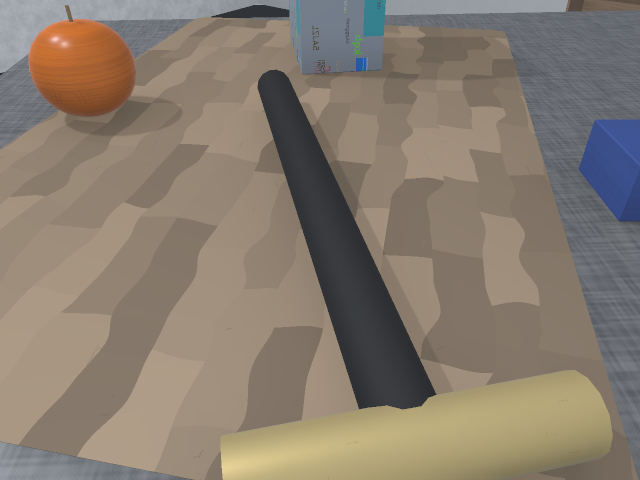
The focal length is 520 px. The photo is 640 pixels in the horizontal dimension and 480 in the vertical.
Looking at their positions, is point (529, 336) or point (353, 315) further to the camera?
point (529, 336)

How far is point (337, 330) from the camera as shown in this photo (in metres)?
0.19

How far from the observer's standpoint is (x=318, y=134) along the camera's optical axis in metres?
0.35

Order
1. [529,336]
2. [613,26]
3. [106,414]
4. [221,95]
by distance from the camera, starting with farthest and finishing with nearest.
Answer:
[613,26], [221,95], [529,336], [106,414]

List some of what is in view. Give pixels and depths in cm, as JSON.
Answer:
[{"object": "hammer", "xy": [393, 370], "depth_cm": 16.1}]

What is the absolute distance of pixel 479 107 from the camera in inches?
15.28

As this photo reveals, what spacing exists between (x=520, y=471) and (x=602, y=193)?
19.0cm

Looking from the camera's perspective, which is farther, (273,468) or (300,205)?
(300,205)

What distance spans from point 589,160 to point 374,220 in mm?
133

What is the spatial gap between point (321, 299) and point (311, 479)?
0.314 feet

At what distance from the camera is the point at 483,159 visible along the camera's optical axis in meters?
0.32

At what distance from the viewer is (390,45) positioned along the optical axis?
0.51m

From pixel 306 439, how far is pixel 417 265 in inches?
4.69

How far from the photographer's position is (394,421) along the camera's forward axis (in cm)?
14.6

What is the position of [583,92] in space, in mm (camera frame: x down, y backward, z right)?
(-116, -411, 208)

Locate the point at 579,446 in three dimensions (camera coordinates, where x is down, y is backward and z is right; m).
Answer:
(0.059, -0.148, 0.074)

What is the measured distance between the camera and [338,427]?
0.14 metres

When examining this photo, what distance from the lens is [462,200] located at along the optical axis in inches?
11.26
